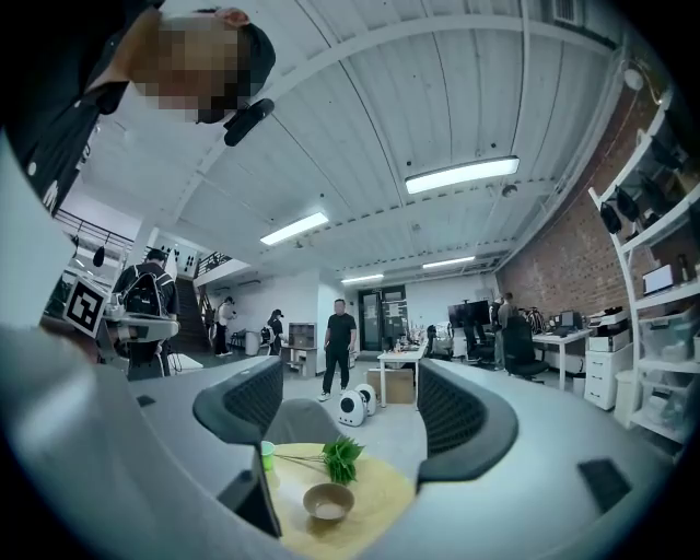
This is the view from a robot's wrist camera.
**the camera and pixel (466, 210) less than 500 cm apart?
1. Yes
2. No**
1.

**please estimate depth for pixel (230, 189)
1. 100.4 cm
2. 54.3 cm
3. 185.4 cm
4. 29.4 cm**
3.

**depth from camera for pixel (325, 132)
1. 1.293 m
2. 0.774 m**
1.

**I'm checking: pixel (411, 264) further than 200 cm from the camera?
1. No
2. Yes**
2.

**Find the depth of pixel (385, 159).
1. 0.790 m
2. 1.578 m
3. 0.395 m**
2.

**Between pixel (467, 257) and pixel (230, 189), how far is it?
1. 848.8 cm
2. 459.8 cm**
2.

